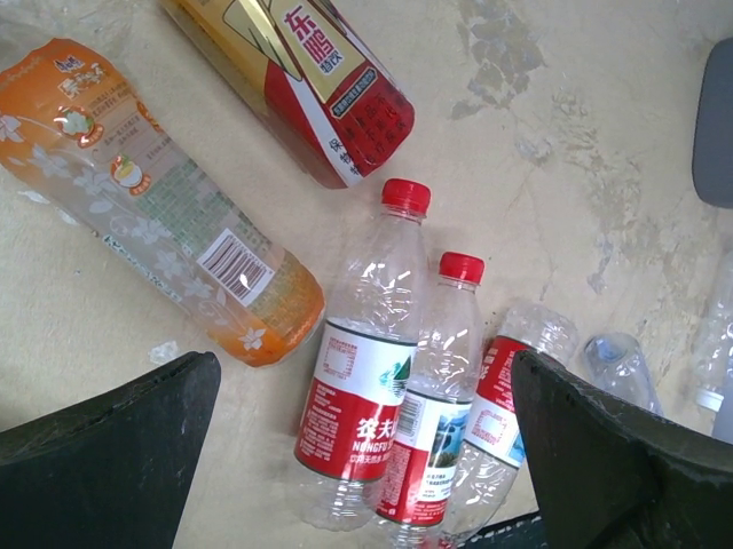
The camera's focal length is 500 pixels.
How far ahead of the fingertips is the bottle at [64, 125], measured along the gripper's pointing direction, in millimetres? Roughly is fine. Still 98 mm.
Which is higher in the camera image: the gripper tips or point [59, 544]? In the camera image, the gripper tips appear higher than point [59, 544].
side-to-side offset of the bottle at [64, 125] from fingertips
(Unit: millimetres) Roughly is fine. Roughly 124 mm left.
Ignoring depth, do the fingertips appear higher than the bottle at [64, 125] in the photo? No.
